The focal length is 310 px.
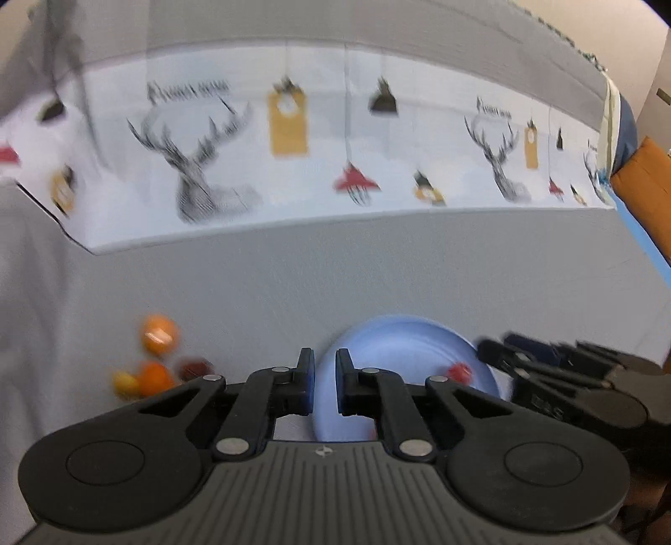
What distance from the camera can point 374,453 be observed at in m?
0.059

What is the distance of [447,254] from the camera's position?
17.27 inches

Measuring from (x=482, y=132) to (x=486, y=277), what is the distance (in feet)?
1.185

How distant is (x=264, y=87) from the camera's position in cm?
41.4

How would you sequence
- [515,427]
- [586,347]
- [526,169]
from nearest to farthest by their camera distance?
[515,427]
[586,347]
[526,169]

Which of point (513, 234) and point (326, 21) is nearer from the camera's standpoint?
point (326, 21)

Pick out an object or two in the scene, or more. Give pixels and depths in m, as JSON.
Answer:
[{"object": "round light blue plate", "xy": [402, 348], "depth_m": 0.324}, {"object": "small yellow fruit", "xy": [123, 380], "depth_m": 0.232}, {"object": "small red fruit", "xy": [460, 371], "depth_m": 0.294}, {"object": "dark brown wrinkly fruit", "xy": [193, 367], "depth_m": 0.265}]

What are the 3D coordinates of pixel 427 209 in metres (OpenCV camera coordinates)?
(0.168, -0.120, 0.498)

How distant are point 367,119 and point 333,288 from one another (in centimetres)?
31.1

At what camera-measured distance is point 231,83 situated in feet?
1.292

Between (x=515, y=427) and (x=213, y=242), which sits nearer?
(x=515, y=427)

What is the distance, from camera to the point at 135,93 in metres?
0.339

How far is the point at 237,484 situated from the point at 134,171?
0.494 meters

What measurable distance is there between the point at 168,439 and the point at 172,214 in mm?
407

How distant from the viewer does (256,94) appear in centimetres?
41.6

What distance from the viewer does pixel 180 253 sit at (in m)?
0.364

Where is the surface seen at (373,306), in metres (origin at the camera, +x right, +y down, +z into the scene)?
(0.054, 0.030, 0.363)

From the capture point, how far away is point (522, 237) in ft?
1.672
